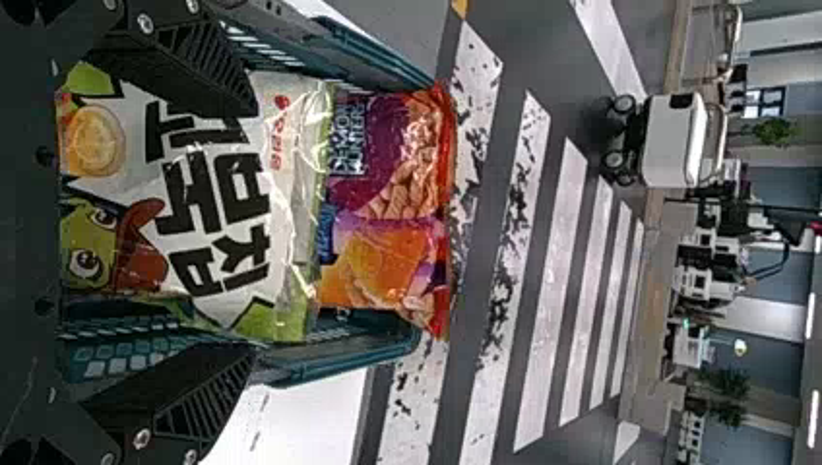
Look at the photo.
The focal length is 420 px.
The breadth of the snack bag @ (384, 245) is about 0.082 m.
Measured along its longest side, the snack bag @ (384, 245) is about 0.141 m.
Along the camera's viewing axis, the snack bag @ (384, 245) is 0.276 m out.
